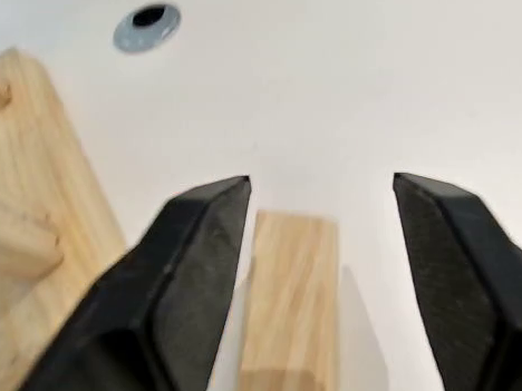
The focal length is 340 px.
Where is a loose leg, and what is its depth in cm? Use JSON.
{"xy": [288, 312], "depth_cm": 12.6}
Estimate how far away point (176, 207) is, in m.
0.072
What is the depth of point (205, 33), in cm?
25.5
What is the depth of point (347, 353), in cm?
13.4
